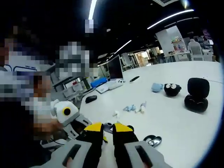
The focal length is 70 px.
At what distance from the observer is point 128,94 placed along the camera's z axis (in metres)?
0.393

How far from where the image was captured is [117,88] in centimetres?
56.6

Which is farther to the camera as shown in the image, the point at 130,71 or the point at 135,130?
the point at 130,71

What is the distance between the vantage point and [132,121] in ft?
0.647

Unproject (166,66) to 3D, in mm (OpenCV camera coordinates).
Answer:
(605, -232, 596)

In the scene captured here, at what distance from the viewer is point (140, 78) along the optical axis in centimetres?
59.2

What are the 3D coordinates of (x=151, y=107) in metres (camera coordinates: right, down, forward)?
(0.139, 0.063, 0.212)

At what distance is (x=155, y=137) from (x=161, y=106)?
12.1 cm

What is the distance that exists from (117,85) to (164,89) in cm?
40.6

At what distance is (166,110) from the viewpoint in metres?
0.163

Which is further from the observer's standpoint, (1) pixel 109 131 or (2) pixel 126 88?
(2) pixel 126 88

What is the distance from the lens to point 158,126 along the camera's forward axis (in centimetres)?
13.2

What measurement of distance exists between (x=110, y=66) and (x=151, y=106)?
75.6cm

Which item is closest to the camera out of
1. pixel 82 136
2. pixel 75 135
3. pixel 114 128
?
pixel 82 136

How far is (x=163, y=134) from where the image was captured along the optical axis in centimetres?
10.2

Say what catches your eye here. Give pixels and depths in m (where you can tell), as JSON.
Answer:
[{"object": "pale blue case", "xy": [158, 87], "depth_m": 0.270}, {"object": "glossy black case", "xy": [197, 94]}]

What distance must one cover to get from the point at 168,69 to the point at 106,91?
591mm

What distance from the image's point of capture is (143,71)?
815 millimetres
